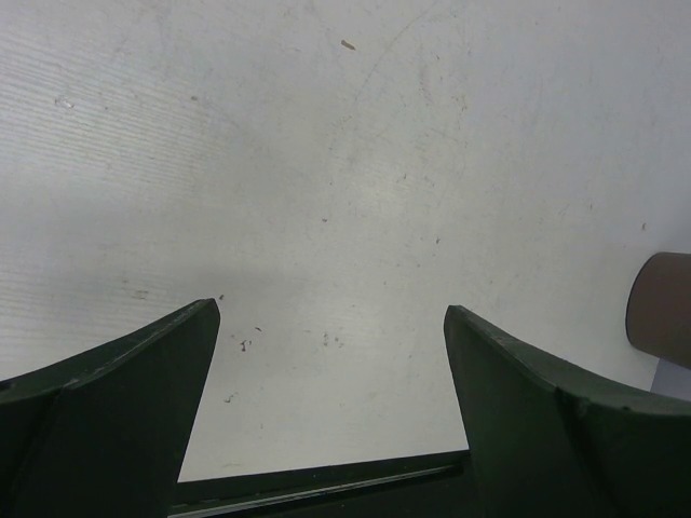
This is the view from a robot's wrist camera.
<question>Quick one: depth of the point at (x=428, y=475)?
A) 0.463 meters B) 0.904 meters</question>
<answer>A</answer>
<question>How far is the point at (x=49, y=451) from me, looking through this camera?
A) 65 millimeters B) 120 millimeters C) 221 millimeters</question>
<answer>A</answer>
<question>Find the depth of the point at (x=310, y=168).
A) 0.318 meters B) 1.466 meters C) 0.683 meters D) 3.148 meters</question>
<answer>A</answer>
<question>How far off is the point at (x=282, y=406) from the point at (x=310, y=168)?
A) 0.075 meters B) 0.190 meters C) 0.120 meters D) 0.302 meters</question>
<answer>B</answer>
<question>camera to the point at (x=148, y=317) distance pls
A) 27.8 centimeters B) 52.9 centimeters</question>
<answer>A</answer>
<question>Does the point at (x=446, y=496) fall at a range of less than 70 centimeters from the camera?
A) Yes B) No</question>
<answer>A</answer>
